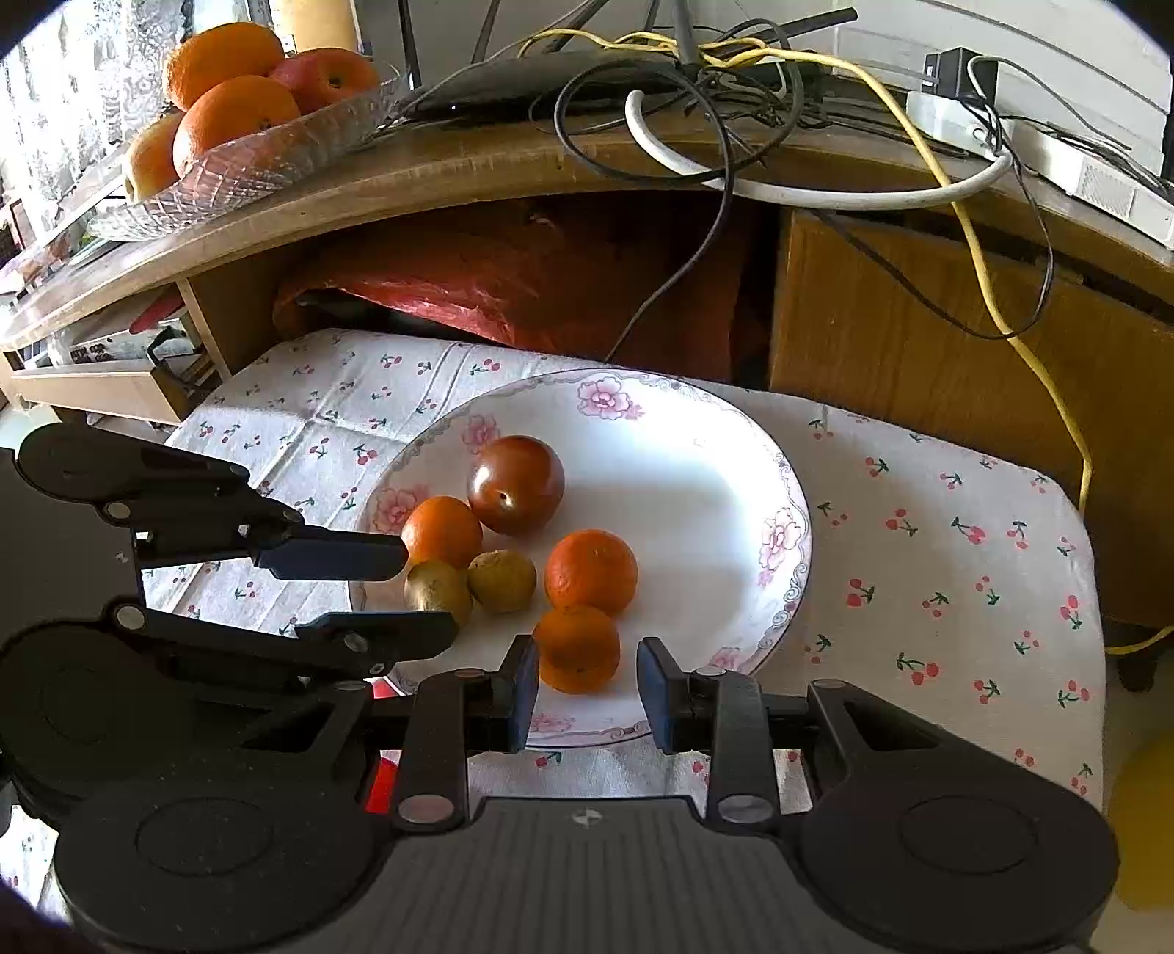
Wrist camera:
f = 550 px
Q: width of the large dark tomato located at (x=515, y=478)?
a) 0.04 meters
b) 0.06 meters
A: a
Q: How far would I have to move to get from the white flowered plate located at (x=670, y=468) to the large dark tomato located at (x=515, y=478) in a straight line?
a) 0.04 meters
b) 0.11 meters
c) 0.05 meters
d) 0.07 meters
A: d
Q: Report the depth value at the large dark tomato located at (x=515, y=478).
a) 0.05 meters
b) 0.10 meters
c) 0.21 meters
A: c
